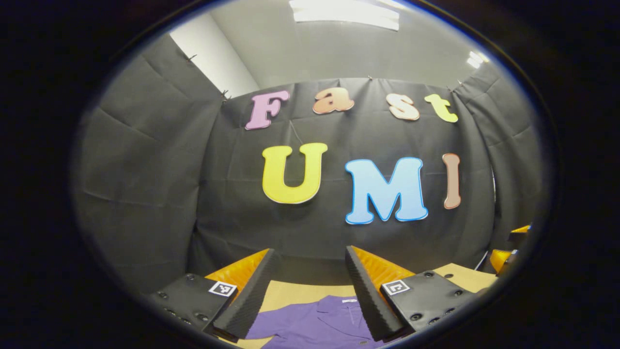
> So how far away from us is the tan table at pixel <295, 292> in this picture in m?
About 0.498m
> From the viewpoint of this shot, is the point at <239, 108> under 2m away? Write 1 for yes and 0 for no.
1
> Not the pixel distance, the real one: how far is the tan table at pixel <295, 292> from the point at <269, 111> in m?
About 1.228m
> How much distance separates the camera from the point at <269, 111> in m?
About 0.981m
